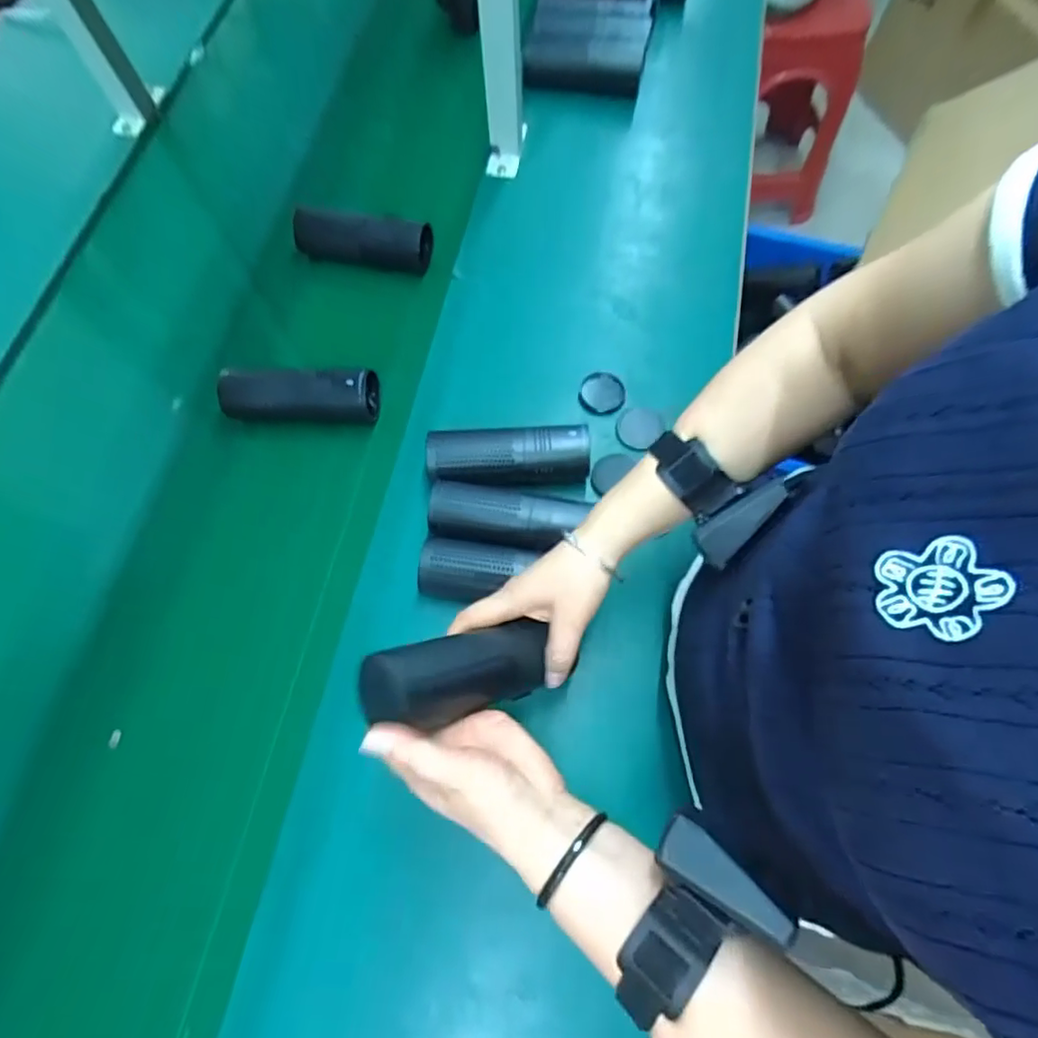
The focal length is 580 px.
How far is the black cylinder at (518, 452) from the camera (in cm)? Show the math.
Opposite edges: (426, 459), (590, 454)
Real size ≈ 16.8 cm
Size in pixels = sqrt((590 - 426)^2 + (459 - 454)^2) = 164 px
Depth = focal length * real size / size in pixels = 580 * 16.8 / 164 = 59.4 cm
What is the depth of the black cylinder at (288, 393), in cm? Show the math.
Opposite edges: (217, 395), (380, 397)
Real size ≈ 17.4 cm
Size in pixels = sqrt((380 - 217)^2 + (397 - 395)^2) = 163 px
Depth = focal length * real size / size in pixels = 580 * 17.4 / 163 = 61.9 cm
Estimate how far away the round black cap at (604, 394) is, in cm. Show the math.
Opposite edges: (577, 395), (626, 394)
Real size ≈ 5.4 cm
Size in pixels = sqrt((626 - 577)^2 + (395 - 394)^2) = 49 px
Depth = focal length * real size / size in pixels = 580 * 5.4 / 49 = 63.9 cm
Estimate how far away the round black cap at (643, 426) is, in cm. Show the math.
Opposite edges: (615, 427), (666, 427)
Real size ≈ 5.6 cm
Size in pixels = 666 - 615 = 51 px
Depth = focal length * real size / size in pixels = 580 * 5.6 / 51 = 63.7 cm
